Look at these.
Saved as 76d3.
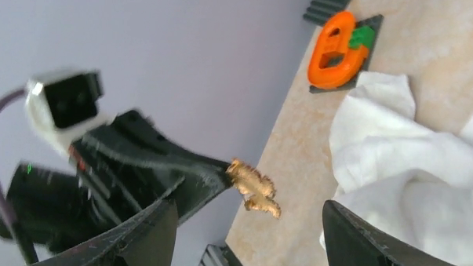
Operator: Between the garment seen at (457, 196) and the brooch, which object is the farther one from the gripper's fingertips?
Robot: garment
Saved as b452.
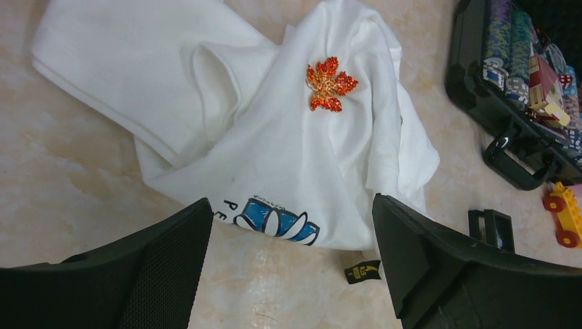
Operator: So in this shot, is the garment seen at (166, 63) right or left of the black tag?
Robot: left
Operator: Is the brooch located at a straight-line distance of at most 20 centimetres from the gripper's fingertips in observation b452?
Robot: Yes
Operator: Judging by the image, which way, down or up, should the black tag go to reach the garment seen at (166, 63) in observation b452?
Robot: up
